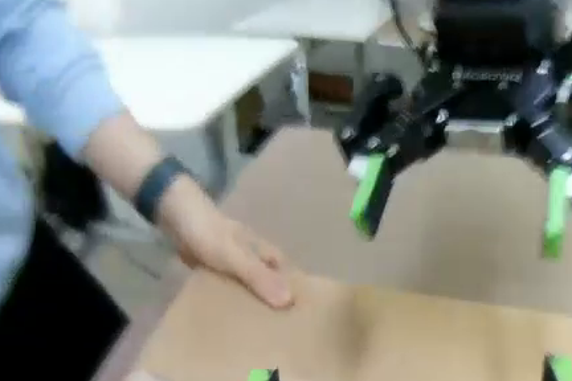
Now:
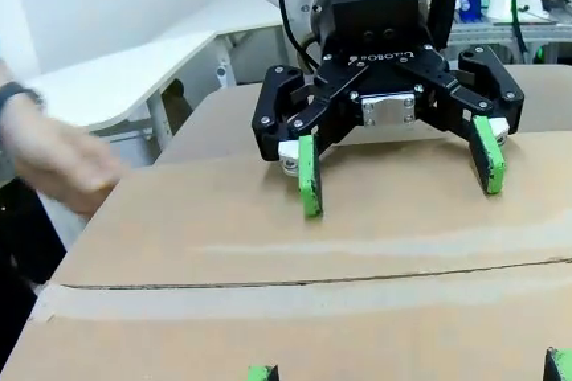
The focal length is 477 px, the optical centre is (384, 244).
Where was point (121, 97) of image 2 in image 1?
[198, 103]
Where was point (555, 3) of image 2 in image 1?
out of view
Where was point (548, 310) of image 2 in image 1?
out of view
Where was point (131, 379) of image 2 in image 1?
out of view
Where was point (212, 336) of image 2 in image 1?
out of view
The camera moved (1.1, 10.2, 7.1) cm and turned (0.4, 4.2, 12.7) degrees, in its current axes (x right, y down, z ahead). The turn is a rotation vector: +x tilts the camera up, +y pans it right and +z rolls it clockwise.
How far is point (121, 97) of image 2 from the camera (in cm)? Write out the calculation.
Match in image 1: (198, 103)
Lens distortion: too large to triangulate
Estimated depth ≈ 81.3 cm
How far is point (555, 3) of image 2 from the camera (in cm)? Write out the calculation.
Match in image 1: out of view, so can't triangulate
Estimated depth ≈ 151.7 cm
